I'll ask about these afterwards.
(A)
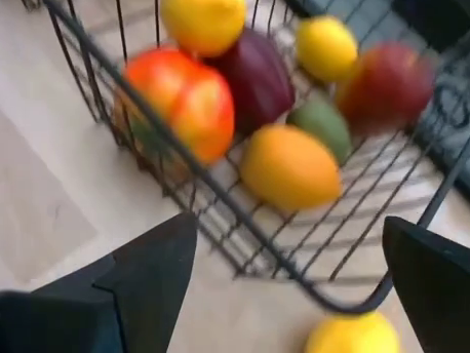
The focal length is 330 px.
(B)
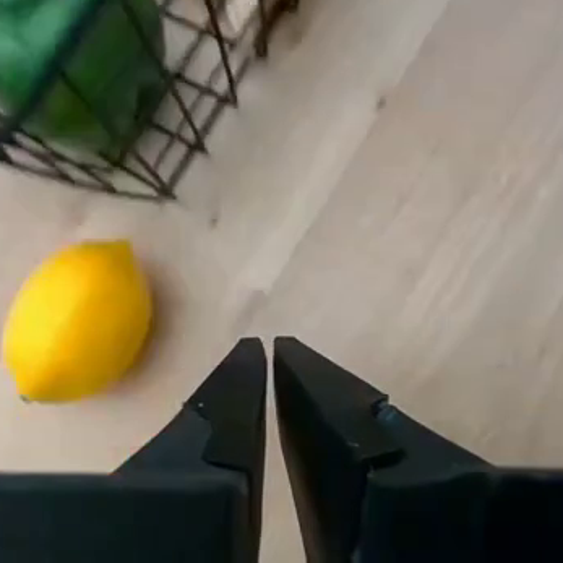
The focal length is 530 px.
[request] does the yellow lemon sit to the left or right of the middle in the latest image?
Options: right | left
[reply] left
